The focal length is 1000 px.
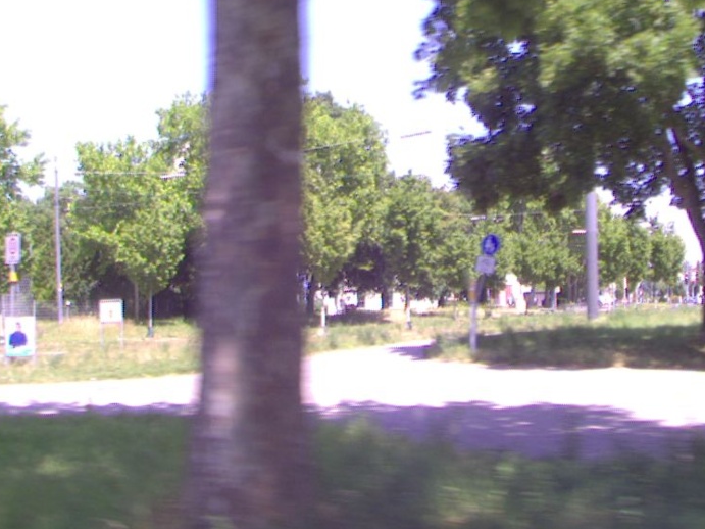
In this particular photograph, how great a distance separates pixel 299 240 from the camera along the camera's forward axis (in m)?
4.97

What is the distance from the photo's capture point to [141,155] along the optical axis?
59.6 m

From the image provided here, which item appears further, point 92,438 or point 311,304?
point 92,438

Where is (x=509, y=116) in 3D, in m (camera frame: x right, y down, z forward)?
(3.54, -3.17, 22.53)

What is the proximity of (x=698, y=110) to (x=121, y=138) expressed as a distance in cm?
4346

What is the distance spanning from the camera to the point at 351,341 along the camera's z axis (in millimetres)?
31749

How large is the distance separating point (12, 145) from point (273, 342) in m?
49.5

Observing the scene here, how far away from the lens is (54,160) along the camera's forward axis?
5221 centimetres

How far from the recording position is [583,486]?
7114 millimetres

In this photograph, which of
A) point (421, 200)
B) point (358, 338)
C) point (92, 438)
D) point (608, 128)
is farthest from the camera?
point (421, 200)

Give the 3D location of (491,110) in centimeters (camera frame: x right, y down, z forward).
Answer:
(323, -341, 2336)

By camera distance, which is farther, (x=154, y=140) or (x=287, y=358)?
(x=154, y=140)

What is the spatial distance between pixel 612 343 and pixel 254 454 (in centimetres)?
2180

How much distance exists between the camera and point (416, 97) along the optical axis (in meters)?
10.4

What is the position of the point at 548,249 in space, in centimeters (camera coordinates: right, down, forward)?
(1559, -108, 7914)

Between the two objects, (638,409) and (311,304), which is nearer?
(311,304)

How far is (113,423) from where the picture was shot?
12.9m

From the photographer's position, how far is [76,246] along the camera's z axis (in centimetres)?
6894

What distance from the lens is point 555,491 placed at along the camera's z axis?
21.3 ft

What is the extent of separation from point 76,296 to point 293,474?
65.7 meters

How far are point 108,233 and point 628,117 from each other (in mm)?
42825

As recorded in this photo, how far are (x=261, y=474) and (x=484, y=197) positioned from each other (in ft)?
64.5

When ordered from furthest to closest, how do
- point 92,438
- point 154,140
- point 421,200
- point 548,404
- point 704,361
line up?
point 154,140 > point 421,200 > point 704,361 > point 548,404 > point 92,438
